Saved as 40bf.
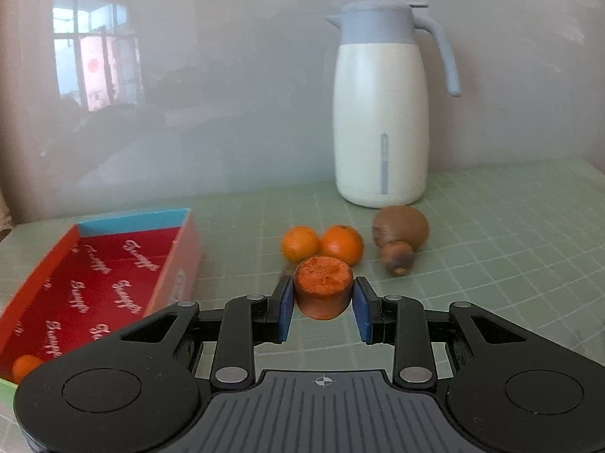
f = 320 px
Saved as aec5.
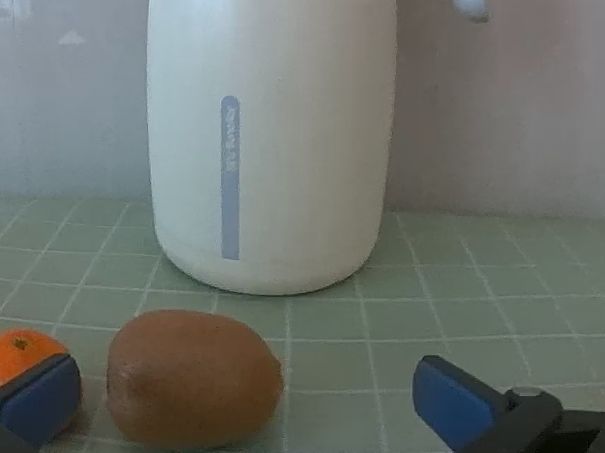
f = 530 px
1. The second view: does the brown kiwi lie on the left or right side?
Left.
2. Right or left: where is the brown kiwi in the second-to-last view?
Right.
